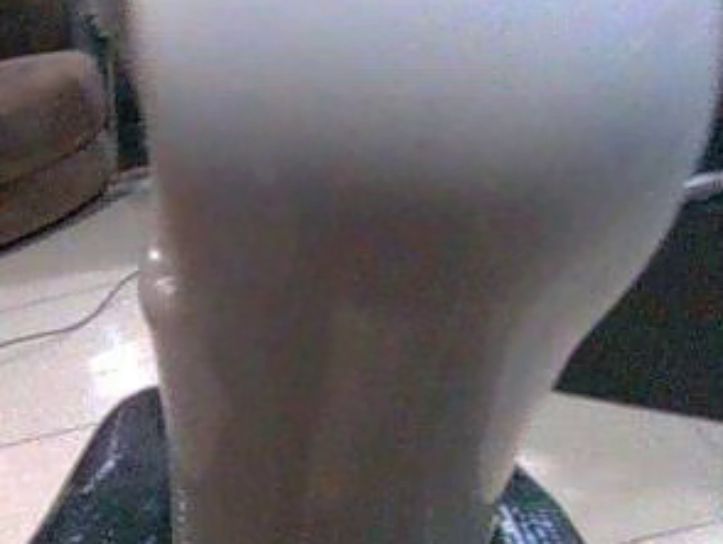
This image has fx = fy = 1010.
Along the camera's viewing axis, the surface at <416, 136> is 2.3 inches out.
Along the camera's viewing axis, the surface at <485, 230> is 2.4 inches out.
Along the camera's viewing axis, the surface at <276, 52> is 2.3 inches out.
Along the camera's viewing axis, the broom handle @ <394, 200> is 2.4 inches out.
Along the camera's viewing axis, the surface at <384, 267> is 2.4 inches out.
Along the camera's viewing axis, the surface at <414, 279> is 2.5 inches out.
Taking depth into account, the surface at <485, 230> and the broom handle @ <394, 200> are 0.2 inches apart.
